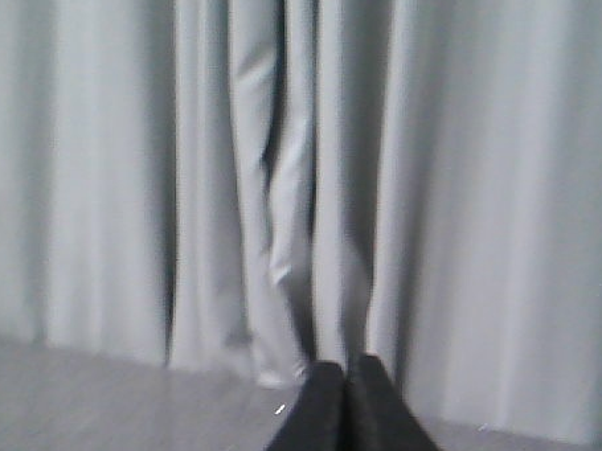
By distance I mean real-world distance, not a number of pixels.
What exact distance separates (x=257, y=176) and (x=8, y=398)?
35.8 cm

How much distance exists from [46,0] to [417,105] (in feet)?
1.577

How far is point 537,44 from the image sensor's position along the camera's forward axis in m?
0.596

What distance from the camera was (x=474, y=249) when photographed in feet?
2.199

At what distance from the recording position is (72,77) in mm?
805

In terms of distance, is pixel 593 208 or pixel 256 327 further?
pixel 256 327

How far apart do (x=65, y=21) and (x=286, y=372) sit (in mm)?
486

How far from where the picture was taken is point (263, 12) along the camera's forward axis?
671 millimetres

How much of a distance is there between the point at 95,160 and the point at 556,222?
53.4 centimetres

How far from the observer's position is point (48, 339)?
35.20 inches

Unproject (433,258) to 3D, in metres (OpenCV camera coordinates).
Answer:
(0.144, 0.036, 0.694)

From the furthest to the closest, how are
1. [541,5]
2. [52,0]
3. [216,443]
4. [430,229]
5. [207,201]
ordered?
[52,0]
[207,201]
[430,229]
[216,443]
[541,5]

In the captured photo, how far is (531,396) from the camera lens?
25.46 inches

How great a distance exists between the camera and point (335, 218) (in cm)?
67.5

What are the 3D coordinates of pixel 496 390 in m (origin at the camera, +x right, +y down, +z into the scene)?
(0.205, 0.173, 0.666)

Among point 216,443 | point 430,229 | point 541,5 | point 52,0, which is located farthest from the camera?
point 52,0

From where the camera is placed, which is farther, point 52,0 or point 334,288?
point 52,0

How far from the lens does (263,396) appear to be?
73.0 centimetres

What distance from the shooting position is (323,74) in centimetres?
65.2

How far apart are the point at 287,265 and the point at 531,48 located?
328 millimetres

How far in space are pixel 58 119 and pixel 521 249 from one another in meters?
0.577

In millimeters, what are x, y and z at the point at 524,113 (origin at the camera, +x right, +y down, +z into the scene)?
(216, -109, 614)

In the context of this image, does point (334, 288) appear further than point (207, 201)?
No
